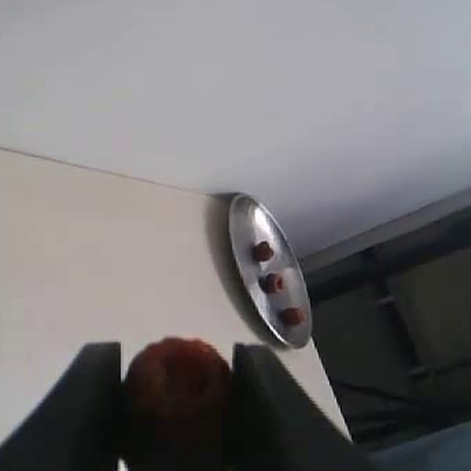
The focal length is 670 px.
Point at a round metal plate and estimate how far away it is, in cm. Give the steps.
Location: (251, 223)
Opposite edges: (233, 198), (306, 343)
Span in pixels = √((306 - 233)² + (343 - 198)²) = 162 px
Real span ≈ 19.8 cm
Distance from the camera = focal length · real span / span in pixels = 670 · 19.8 / 162 = 81.9 cm
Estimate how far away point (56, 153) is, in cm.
56.3
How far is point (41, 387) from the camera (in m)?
0.44
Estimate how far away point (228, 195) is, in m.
0.84
